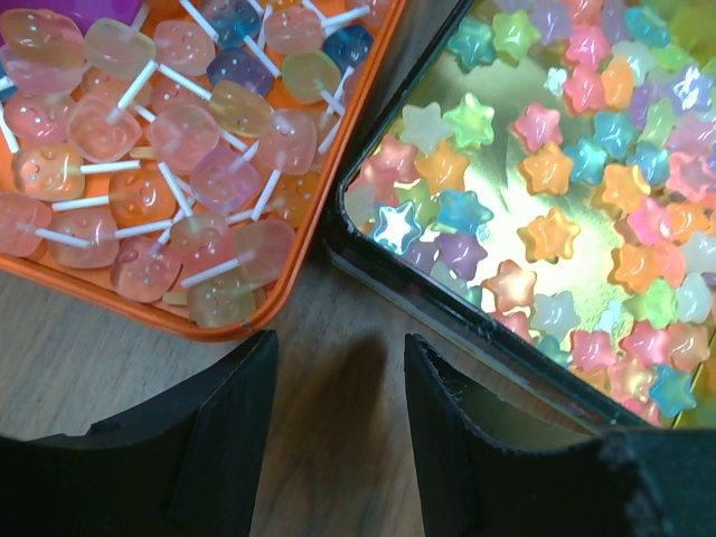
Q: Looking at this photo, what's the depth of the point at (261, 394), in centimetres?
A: The point at (261, 394) sits about 11.9 centimetres away.
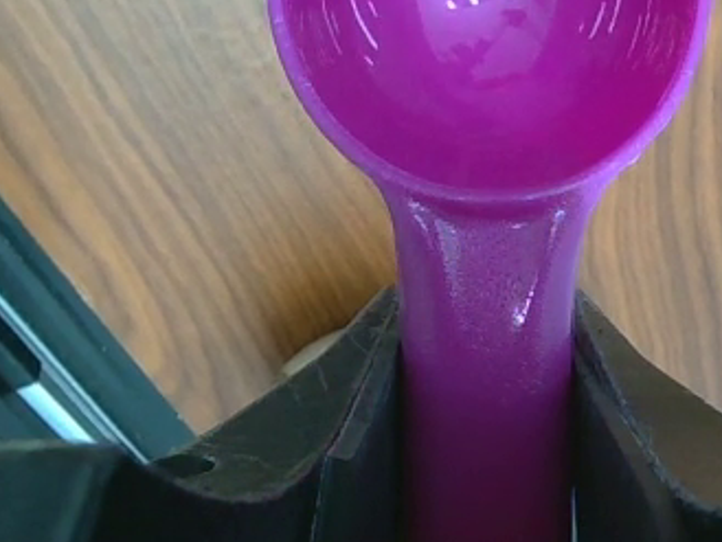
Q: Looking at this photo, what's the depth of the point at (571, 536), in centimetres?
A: The point at (571, 536) sits about 11.6 centimetres away.
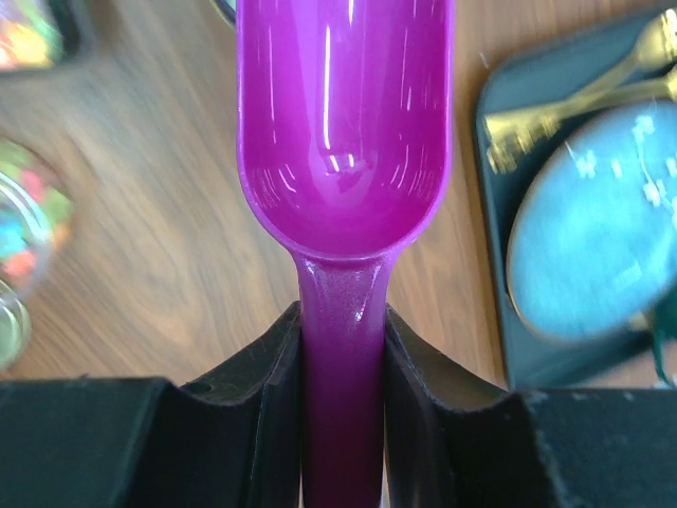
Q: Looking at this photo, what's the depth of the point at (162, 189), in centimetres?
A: The point at (162, 189) sits about 25.7 centimetres away.
